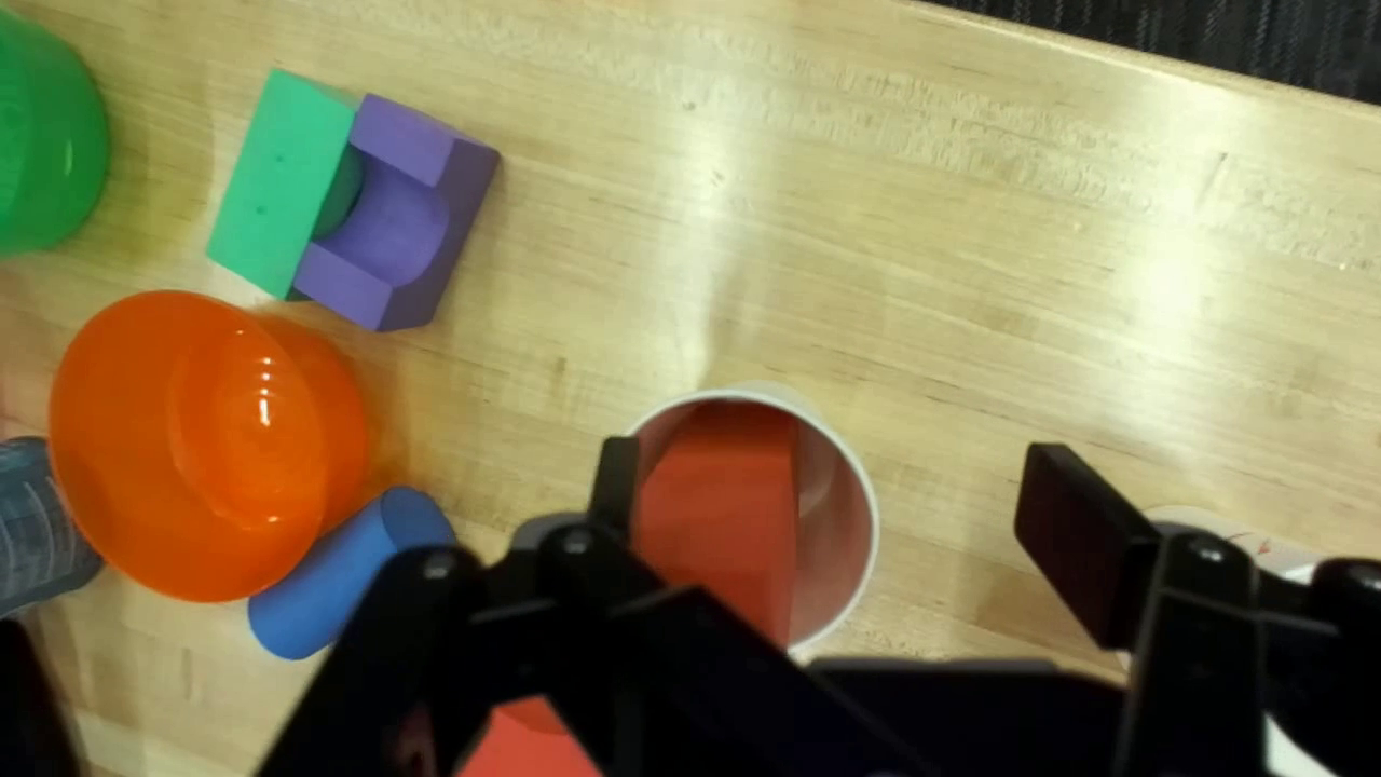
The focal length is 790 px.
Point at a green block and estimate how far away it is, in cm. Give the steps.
Position in the image: (299, 168)
Opposite edges: (258, 285), (330, 87)
Size in pixels = √((330 − 258)² + (285 − 87)²) = 211 px
Real size ≈ 7.6 cm
Depth = focal length × real size / size in pixels = 790 × 7.6 / 211 = 28.5 cm
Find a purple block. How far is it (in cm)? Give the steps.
Position in the image: (375, 268)
Opposite edges: (352, 321), (434, 120)
Size in pixels = √((434 − 352)² + (321 − 120)²) = 217 px
Real size ≈ 7.7 cm
Depth = focal length × real size / size in pixels = 790 × 7.7 / 217 = 28.0 cm
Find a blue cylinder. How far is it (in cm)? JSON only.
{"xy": [304, 608], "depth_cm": 30.3}
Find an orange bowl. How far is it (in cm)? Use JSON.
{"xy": [203, 406], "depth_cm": 34.0}
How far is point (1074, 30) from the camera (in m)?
1.165
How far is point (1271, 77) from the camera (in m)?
1.129
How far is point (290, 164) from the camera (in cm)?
28.2
